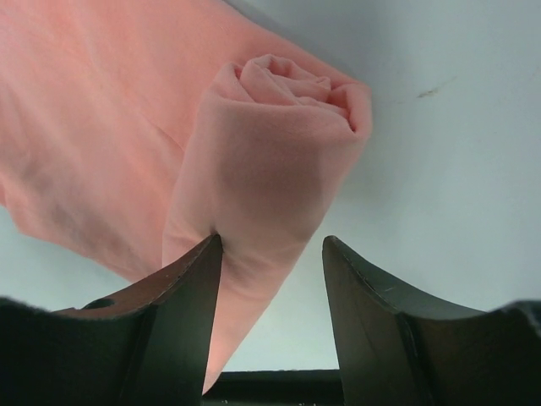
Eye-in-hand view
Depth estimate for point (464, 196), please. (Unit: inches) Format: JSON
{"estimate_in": 6.0}
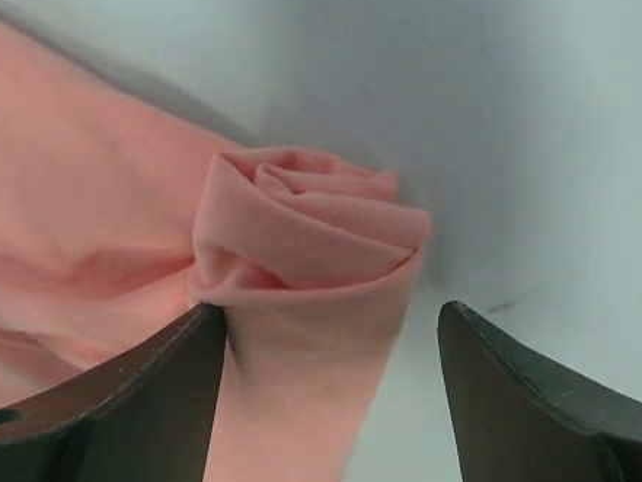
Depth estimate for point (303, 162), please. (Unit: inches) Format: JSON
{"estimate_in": 5.8}
